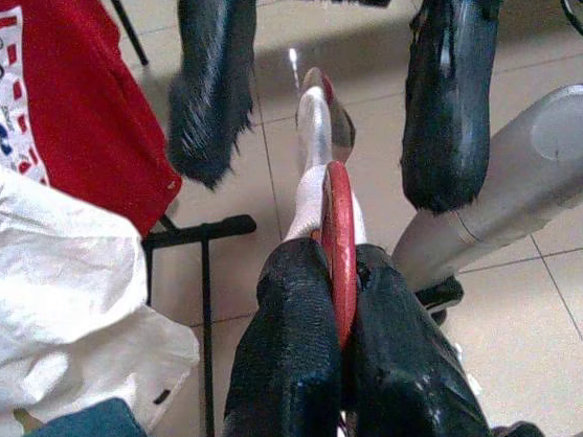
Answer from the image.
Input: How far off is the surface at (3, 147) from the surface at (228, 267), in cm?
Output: 55.2 cm.
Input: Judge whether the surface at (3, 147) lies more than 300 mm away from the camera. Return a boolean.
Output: True
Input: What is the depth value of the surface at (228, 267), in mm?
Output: 991 mm.
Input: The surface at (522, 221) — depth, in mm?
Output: 398 mm.
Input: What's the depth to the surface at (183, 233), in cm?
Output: 101.9 cm.
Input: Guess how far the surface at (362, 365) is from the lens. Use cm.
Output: 6.0 cm.
